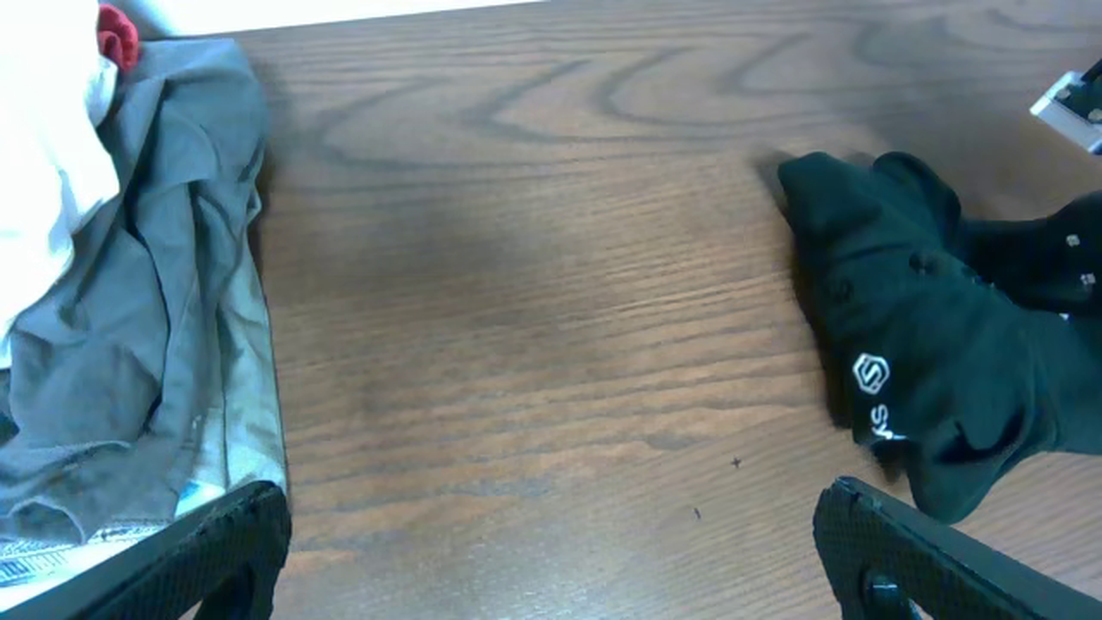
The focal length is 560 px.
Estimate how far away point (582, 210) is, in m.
0.374
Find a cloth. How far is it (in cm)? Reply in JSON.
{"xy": [970, 367], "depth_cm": 28.5}
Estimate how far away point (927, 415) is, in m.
0.287
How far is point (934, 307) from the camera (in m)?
0.299
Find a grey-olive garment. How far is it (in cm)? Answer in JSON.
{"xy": [105, 396], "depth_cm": 20.9}
